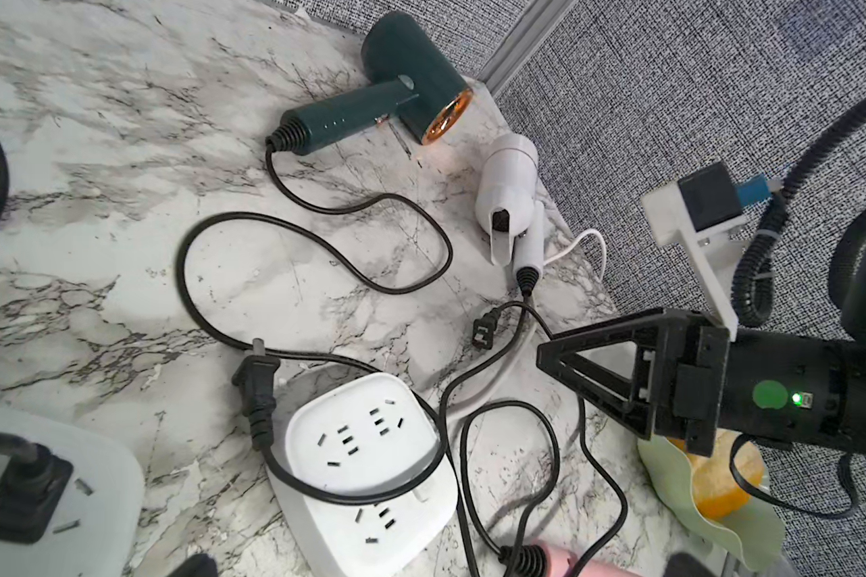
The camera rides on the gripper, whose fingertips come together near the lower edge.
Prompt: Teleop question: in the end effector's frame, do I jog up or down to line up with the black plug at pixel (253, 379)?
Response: down

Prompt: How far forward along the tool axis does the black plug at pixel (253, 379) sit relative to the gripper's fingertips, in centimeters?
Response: approx. 13.5 centimeters

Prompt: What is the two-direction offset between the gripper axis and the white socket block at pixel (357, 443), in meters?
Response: left 0.041 meters and down 0.083 meters

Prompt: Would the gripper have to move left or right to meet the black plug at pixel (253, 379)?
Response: left

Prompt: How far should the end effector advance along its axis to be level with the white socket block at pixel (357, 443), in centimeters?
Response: approx. 13.2 centimeters

